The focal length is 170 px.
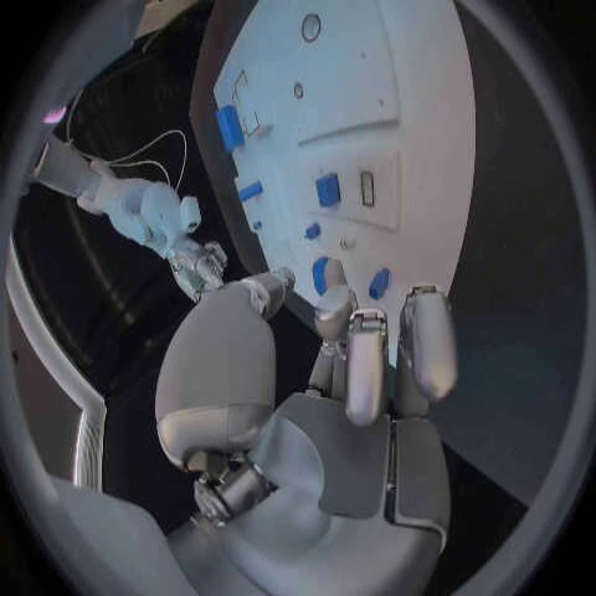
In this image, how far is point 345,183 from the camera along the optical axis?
13.3 cm

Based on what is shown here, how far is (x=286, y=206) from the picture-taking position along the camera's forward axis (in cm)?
22.6

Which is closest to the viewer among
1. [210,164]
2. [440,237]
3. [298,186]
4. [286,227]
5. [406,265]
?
[440,237]

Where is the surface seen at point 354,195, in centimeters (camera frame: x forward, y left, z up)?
(13.3, -4.6, 7.2)

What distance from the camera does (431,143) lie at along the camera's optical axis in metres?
0.070

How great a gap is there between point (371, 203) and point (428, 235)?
0.166 ft

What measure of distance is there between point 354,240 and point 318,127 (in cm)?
9.7

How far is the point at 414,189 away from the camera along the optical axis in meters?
0.095

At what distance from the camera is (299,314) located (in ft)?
1.481

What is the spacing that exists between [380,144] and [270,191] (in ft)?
0.583

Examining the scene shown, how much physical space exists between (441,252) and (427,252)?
0.011m

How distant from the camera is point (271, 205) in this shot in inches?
9.87

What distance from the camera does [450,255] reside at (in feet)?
0.311

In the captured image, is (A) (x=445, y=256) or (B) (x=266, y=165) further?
(B) (x=266, y=165)

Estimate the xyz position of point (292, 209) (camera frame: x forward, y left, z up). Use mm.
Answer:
(218, 13, 98)

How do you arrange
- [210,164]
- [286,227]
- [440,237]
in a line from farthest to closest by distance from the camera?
[210,164] > [286,227] > [440,237]

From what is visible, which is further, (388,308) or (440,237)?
(388,308)

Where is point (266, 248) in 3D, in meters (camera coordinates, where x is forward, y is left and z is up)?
(0.380, 0.083, 0.092)

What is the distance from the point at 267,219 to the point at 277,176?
0.285 ft

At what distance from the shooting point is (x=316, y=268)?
229 millimetres

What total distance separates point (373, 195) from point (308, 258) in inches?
5.86

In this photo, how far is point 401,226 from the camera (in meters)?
0.118
